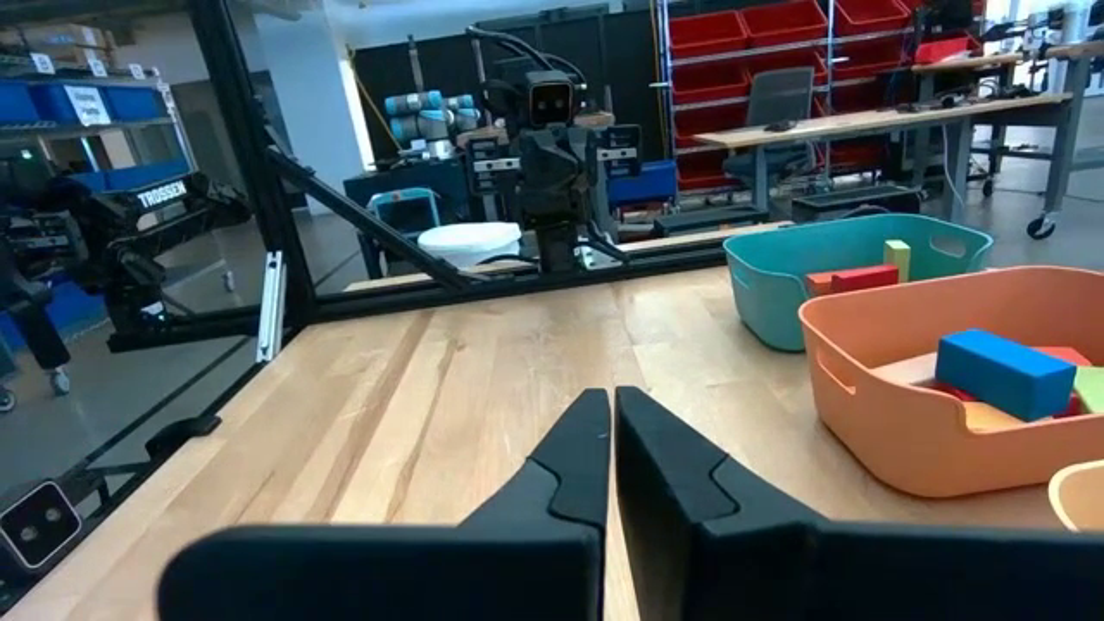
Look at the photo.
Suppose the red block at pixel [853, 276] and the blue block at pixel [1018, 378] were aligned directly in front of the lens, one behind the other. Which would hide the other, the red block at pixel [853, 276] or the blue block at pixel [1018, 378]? the blue block
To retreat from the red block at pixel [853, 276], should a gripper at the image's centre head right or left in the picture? left
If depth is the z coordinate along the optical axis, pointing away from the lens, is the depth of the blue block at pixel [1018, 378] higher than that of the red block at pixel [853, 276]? no
